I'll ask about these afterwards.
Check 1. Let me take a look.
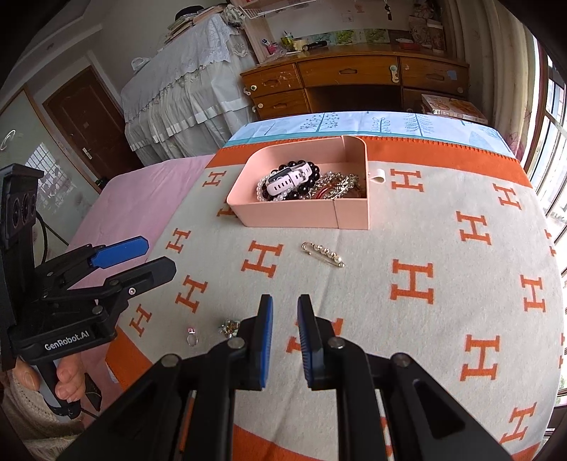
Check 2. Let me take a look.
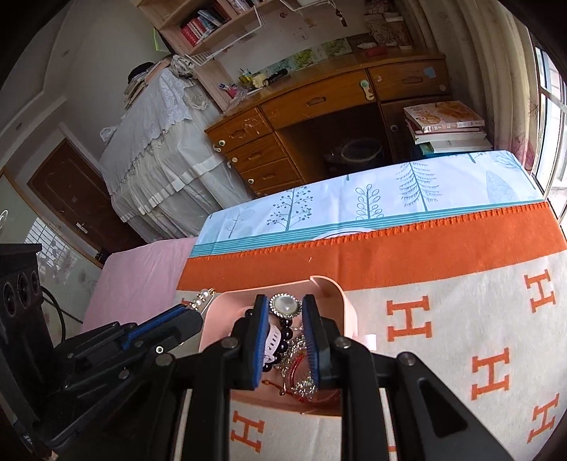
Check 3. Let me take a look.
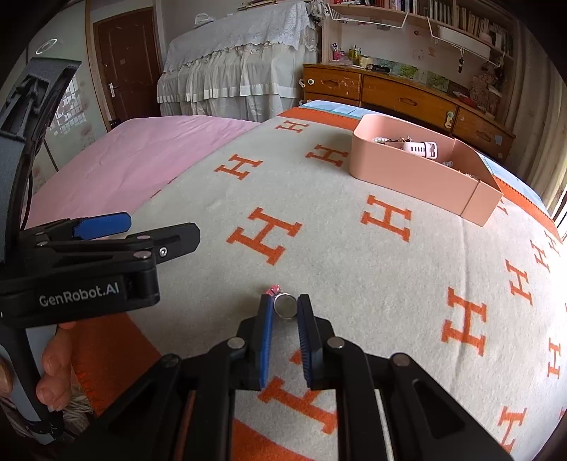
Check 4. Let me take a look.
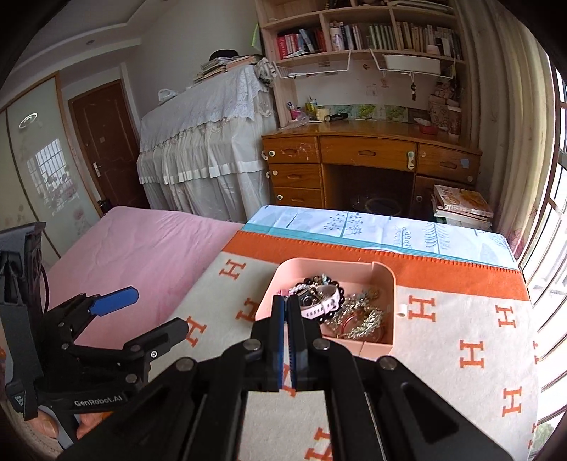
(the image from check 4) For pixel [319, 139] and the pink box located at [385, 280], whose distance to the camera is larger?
pixel [319, 139]
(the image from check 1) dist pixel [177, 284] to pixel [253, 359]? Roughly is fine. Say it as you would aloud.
ten inches
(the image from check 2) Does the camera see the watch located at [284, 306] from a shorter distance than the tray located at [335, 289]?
yes
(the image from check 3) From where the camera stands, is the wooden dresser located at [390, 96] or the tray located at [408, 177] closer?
the tray
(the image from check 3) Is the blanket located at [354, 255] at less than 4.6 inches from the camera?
no
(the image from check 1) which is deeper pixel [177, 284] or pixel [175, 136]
pixel [175, 136]
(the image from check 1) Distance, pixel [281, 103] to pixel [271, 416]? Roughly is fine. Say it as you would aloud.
fifty-one inches
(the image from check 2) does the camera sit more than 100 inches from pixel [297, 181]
no
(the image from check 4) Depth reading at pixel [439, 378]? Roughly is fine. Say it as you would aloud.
seven inches
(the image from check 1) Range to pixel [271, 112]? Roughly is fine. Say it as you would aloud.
forty-four inches
